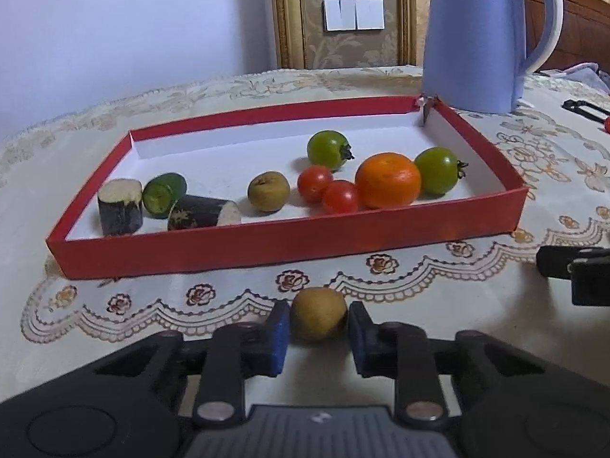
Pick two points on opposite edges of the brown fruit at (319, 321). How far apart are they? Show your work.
Real size ~ 2.4 cm
Endpoints: (319, 287), (319, 342)
Size in the image = 342 - 287 = 55 px
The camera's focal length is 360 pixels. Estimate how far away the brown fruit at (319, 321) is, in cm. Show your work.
Distance = focal length * real size / size in the image = 360 * 2.4 / 55 = 15.7 cm
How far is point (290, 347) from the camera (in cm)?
15.8
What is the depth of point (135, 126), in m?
0.43
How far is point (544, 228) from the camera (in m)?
0.22
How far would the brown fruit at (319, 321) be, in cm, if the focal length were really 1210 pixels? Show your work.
Distance = focal length * real size / size in the image = 1210 * 2.4 / 55 = 52.8 cm
